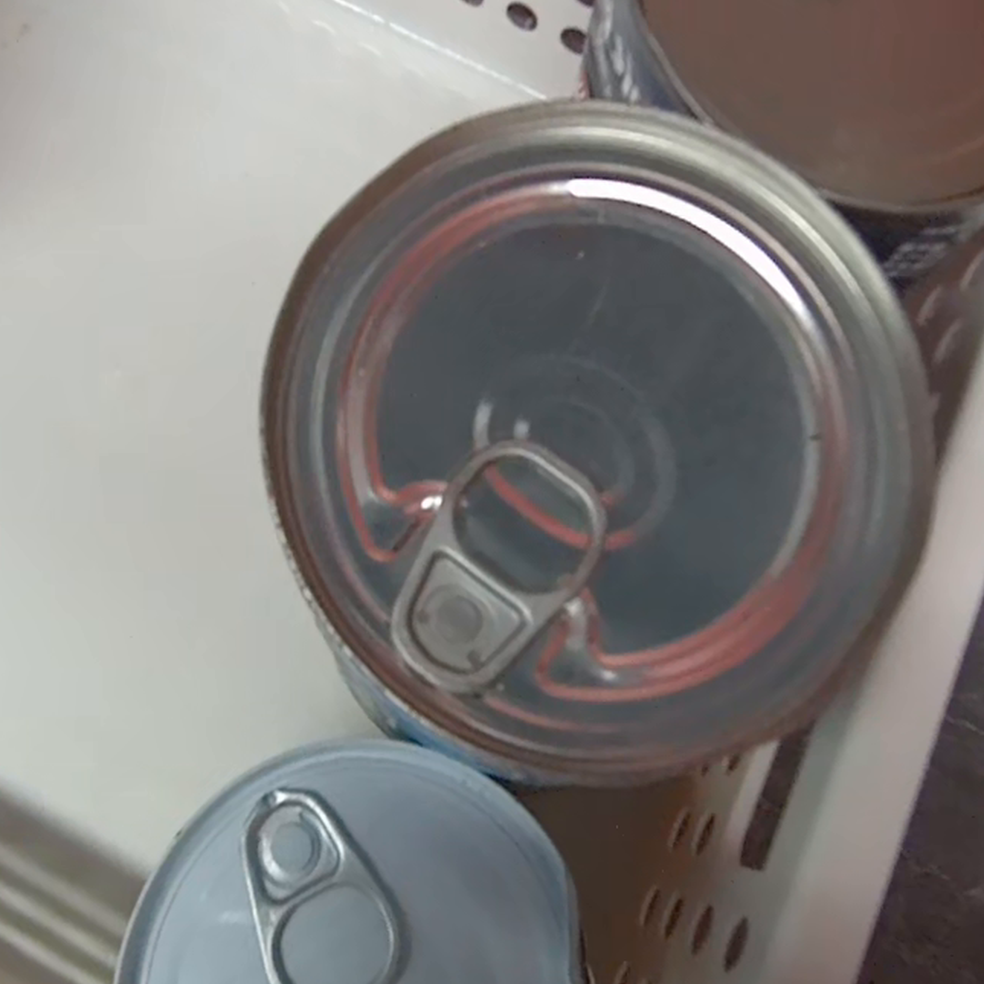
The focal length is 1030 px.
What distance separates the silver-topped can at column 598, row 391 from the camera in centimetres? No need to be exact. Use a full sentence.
The silver-topped can at column 598, row 391 has a depth from the camera of 14 cm.
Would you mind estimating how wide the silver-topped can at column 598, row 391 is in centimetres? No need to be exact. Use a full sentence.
The silver-topped can at column 598, row 391 measures 8 cm across.
